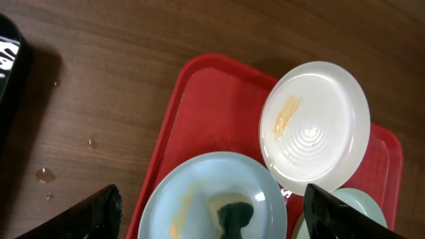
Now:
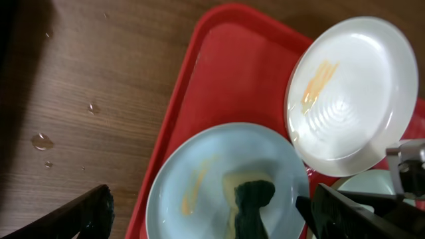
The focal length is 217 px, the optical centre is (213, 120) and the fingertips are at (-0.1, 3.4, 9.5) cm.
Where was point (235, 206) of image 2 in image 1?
[219, 227]
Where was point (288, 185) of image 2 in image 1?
[265, 207]
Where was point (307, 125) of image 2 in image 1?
[280, 151]
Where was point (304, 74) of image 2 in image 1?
[274, 107]
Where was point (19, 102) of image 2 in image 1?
[26, 141]
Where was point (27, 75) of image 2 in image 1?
[36, 117]
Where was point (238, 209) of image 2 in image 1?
[222, 230]
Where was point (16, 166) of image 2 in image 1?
[20, 199]
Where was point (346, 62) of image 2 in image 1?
[308, 95]
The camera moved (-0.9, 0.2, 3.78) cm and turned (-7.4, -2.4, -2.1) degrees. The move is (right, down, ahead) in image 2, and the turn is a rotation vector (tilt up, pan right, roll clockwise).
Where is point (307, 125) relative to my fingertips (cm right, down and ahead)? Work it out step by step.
Match in image 1: (280, 151)
Lens distortion: small
With the camera's turn undone = (280, 151) rotated by (7.4, 2.4, 2.1) degrees = (289, 126)
Disparity in x = 289 - 307 = -18 px
Pixels from centre = 289 - 213 = 76 px
Depth = (focal length * move right - pixels from centre * move ahead) / disparity = (217 * (-0.9) - 76 * 3.78) / (-18) = (-195.3 - 287.28) / (-18) = -482.58 / (-18) = 26.8 cm
Right of the camera = (x - centre x) * depth / focal length = (307 - 213) * 26.8 / 217 = 11.6 cm
Down from the camera = (y - centre y) * depth / focal length = (125 - 120) * 26.8 / 217 = 0.6 cm
Offset = (right, down, depth) - fingertips = (11.6, 0.6, 26.8) - (-0.1, 3.4, 9.5) = (11.7, -2.8, 17.3) cm
Between the fingers? no
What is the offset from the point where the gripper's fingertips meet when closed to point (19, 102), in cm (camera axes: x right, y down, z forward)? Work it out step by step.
Match in image 1: (26, 141)
Lens distortion: small
With the camera's turn undone = (26, 141) rotated by (7.4, 2.4, 2.1) degrees = (42, 106)
Disparity in x = 42 - 19 = 23 px
Pixels from centre = 42 - 213 = -171 px
Depth = (focal length * move right - pixels from centre * move ahead) / disparity = (217 * (-0.9) - (-171) * 3.78) / 23 = (-195.3 - (-646.38)) / 23 = 451.08 / 23 = 19.6 cm
Right of the camera ≈ -17.8 cm
Down from the camera ≈ -1.6 cm
Offset = (right, down, depth) - fingertips = (-17.8, -1.6, 19.6) - (-0.1, 3.4, 9.5) = (-17.7, -5.0, 10.1) cm
Between the fingers? no
